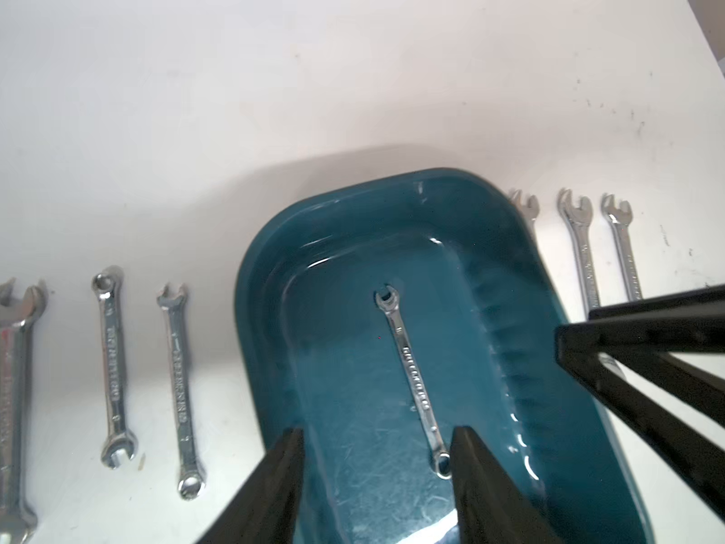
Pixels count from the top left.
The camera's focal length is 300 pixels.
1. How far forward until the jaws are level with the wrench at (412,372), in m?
0.089 meters
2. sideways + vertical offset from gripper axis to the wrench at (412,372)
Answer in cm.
2.1 centimeters right, 6.2 centimeters down
